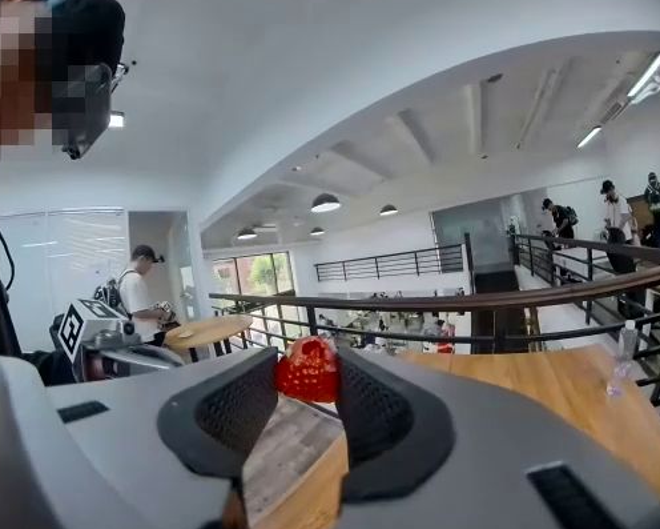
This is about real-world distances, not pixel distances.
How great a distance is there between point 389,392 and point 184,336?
6.438ft

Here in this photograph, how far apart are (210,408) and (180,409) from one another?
12 mm

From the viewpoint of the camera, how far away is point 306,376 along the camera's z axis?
10.1cm

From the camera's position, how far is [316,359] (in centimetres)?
10.3

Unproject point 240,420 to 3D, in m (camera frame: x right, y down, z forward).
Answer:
(-0.037, 0.068, 0.069)

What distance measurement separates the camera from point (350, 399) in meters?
0.090

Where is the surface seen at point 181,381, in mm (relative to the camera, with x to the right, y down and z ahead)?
(-56, 45, 59)

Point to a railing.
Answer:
(482,299)

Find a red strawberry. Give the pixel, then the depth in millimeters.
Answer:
(309, 371), 101 millimeters

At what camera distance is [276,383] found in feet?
0.322

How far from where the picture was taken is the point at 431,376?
7.4 cm

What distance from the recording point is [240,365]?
8.1 centimetres

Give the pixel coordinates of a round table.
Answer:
[206, 331]

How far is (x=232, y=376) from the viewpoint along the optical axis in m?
0.072

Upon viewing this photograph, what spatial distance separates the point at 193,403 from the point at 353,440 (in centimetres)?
8.0

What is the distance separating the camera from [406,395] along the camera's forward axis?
0.212 feet
